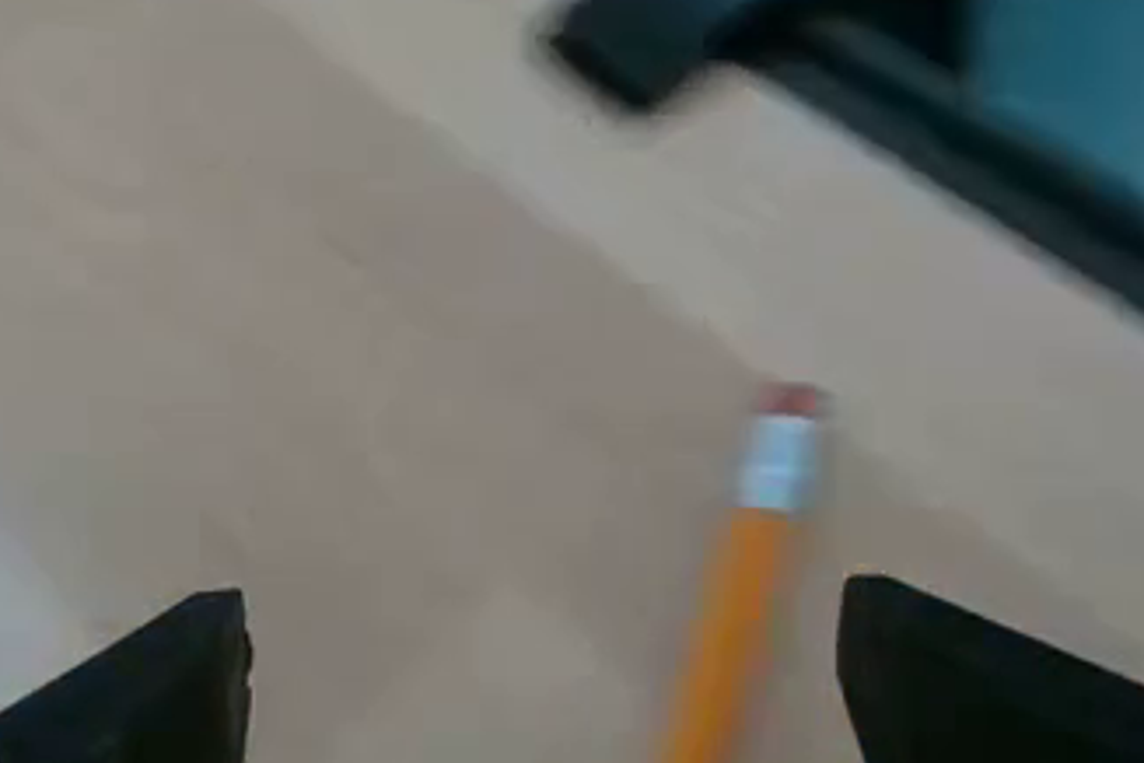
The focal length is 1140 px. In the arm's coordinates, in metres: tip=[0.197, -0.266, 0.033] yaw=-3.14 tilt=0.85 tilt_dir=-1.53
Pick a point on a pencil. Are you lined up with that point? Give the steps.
Pencil: at (694, 733)
Going straight down, the gripper lands at: (525, 723)
Gap right in the image ≈ 0.021 m
Gap up in the image ≈ -0.002 m
Image right, in the arm's axes = (cos(yaw), sin(yaw)) = (cos(-3.14), sin(-3.14)) = (-1.000, -0.002)
Image up, in the arm's axes = (-sin(yaw), cos(yaw)) = (0.002, -1.000)
Move = gap right × image right + gap up × image up = 0.021 × (-1.000, -0.002) + (-0.002) × (0.002, -1.000) = (-0.021, 0.002) m
New position = tip + move = (0.197, -0.266) + (-0.021, 0.002) = (0.176, -0.264) m
Distance to move = √((-0.021)² + 0.002²) = 0.021 m
Lined up (within 0.02 m)? 0.021 ≥ 0.02, so no
